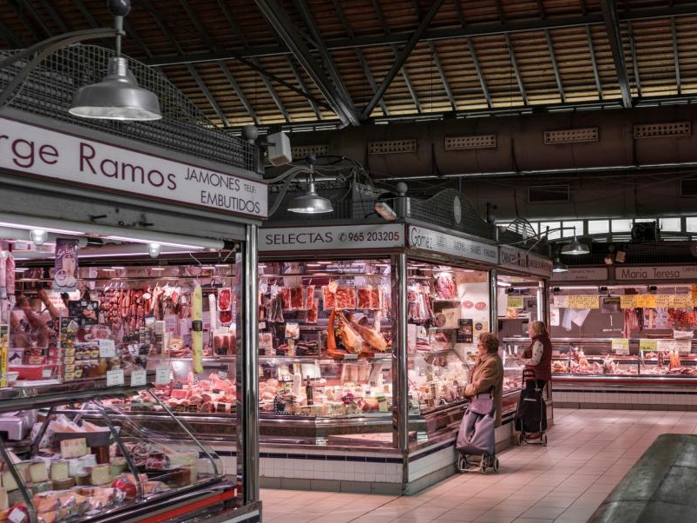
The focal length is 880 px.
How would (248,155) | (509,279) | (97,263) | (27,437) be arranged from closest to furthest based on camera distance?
(27,437) < (248,155) < (97,263) < (509,279)

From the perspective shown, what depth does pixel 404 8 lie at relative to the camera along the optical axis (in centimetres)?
1131

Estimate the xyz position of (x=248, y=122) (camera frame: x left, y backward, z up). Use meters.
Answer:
(1.63, -14.37, 2.26)

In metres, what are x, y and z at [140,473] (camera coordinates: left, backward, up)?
(1.18, -5.00, -1.20)

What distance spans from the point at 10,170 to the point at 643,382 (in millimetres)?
14002

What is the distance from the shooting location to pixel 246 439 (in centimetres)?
562

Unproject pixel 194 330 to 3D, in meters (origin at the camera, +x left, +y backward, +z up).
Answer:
(1.05, -6.04, -0.47)

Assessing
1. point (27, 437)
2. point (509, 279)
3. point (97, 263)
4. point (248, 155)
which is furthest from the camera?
point (509, 279)

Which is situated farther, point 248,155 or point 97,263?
point 97,263

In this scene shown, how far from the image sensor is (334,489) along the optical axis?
8736 mm

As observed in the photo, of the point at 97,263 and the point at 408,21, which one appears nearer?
the point at 97,263

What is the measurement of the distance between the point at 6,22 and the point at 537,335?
8.44 m

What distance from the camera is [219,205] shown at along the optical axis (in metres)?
5.32

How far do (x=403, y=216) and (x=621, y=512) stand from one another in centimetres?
639

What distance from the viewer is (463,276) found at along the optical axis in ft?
37.3

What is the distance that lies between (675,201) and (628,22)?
3144 millimetres

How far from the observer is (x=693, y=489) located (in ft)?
8.91

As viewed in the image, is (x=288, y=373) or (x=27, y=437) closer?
(x=27, y=437)

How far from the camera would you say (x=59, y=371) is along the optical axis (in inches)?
197

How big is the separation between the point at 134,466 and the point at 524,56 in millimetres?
9061

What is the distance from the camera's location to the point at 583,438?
12527 millimetres

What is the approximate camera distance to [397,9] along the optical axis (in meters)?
11.3

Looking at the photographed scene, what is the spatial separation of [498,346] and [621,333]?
8102 millimetres
